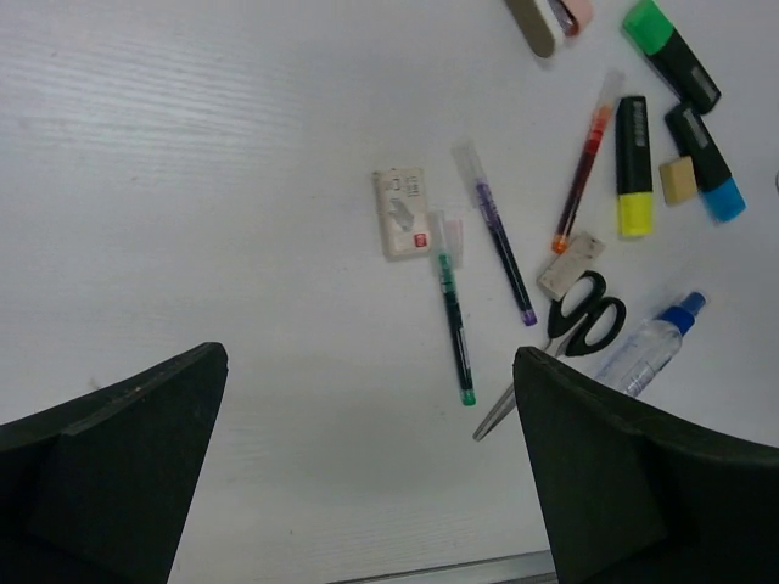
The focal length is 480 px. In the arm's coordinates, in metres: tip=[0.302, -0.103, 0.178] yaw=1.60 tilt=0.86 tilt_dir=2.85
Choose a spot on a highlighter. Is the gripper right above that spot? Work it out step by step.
Highlighter: pixel (634, 157)
Where the gripper would land: (288, 306)
Error right in the picture ~ 0.253 m
Error up in the picture ~ 0.107 m
Picture right, in the arm's axes = (cos(yaw), sin(yaw)) = (cos(1.60), sin(1.60)) = (-0.029, 1.000)
Picture up, in the arm's axes = (-sin(yaw), cos(yaw)) = (-1.000, -0.029)
Move = error right * picture right + error up * picture up = 0.253 * (-0.029, 1.000) + 0.107 * (-1.000, -0.029) = (-0.114, 0.250) m
Goal = tip + move = (0.302, -0.103) + (-0.114, 0.250) = (0.188, 0.147) m
Distance to move = sqrt((-0.114)**2 + 0.250**2) = 0.275 m
Lined up (within 0.02 m)? 0.275 >= 0.02, so no
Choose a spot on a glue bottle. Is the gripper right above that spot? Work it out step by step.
Glue bottle: pixel (653, 346)
Where the gripper would land: (288, 306)
Error right in the picture ~ 0.272 m
Error up in the picture ~ -0.036 m
Picture right, in the arm's axes = (cos(yaw), sin(yaw)) = (cos(1.60), sin(1.60)) = (-0.029, 1.000)
Picture up, in the arm's axes = (-sin(yaw), cos(yaw)) = (-1.000, -0.029)
Move = error right * picture right + error up * picture up = 0.272 * (-0.029, 1.000) + (-0.036) * (-1.000, -0.029) = (0.028, 0.273) m
Goal = tip + move = (0.302, -0.103) + (0.028, 0.273) = (0.330, 0.170) m
Distance to move = sqrt(0.028**2 + 0.273**2) = 0.274 m
Lined up (within 0.02 m)? 0.274 >= 0.02, so no
